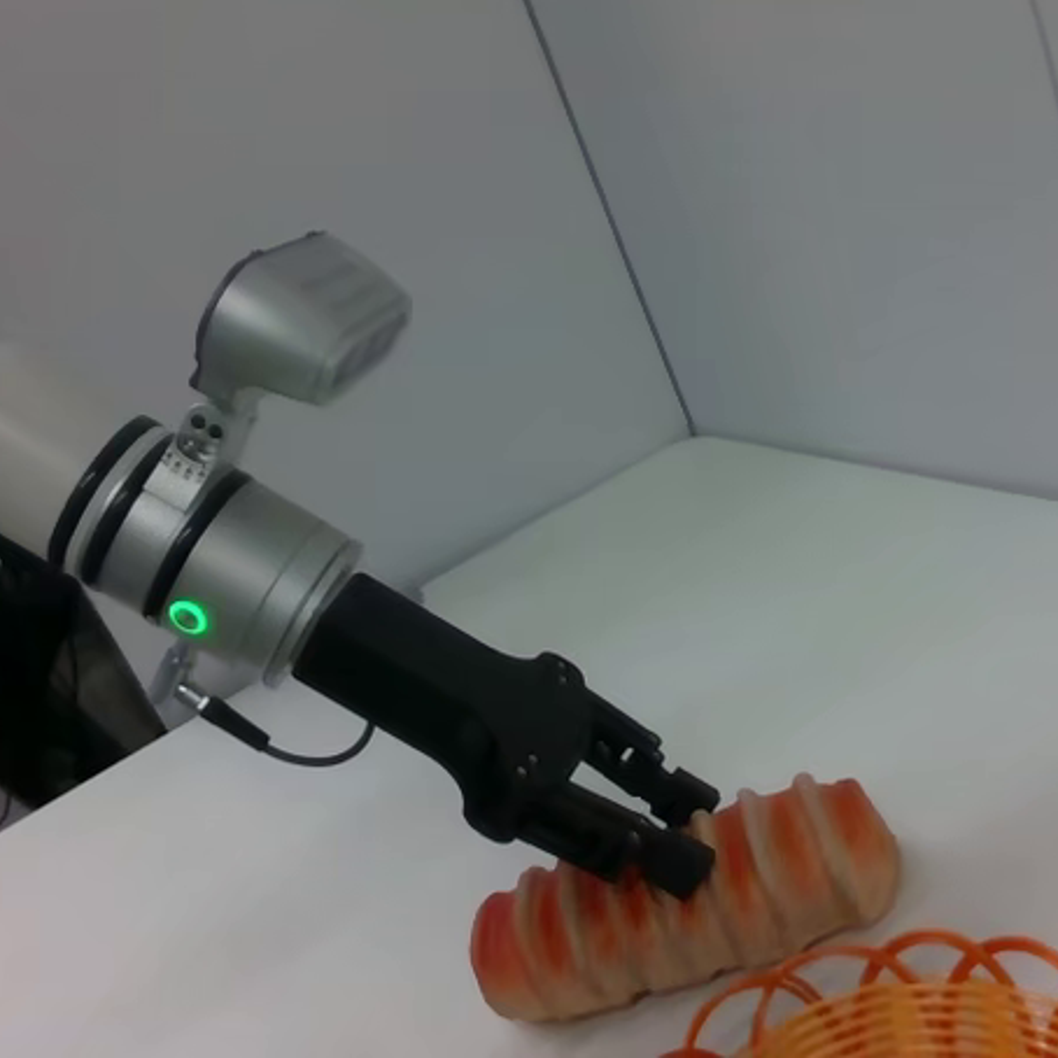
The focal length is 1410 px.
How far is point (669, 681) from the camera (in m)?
0.681
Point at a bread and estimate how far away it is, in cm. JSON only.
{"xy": [812, 844], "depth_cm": 45.7}
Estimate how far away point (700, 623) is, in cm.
72.3
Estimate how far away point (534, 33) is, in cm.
91.2
